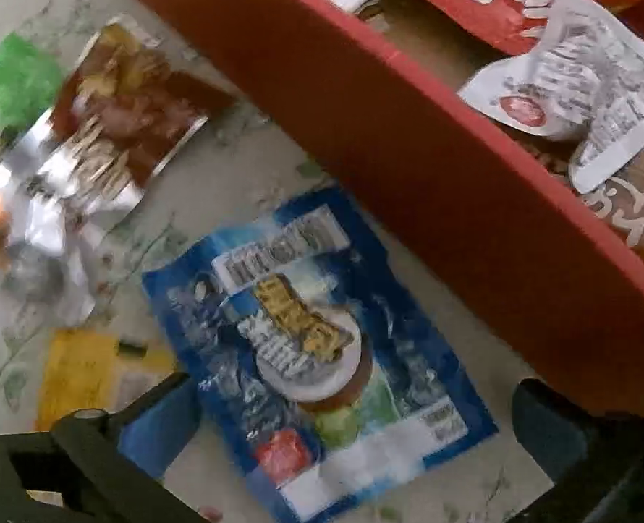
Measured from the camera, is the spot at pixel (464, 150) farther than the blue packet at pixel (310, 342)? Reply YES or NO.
NO.
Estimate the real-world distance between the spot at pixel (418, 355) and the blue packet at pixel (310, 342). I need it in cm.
3.2 cm.
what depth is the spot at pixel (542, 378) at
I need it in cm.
16.5 cm.
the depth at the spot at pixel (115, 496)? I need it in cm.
6.5 cm.
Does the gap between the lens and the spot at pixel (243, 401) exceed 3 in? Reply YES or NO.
YES.
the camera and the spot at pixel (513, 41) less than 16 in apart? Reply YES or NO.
YES.
